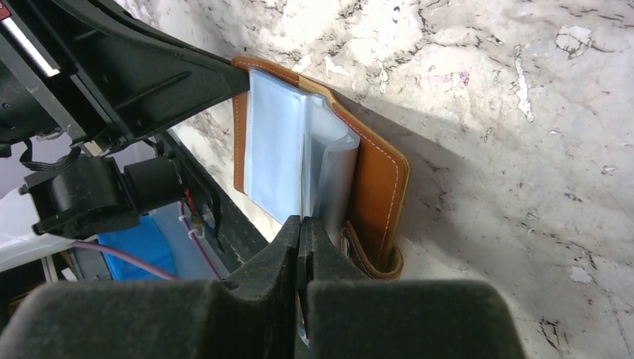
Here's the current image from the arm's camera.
lens-to-point (418,82) distance	5.1 in
lens-to-point (70,260) distance	84.3 in
lens-to-point (149,126) distance	8.2 in
lens-to-point (367,143) distance	5.7 in
lens-to-point (603,81) distance	3.4 in
lens-to-point (382,173) distance	5.6 in
point (616,94) distance from lens	3.3 in
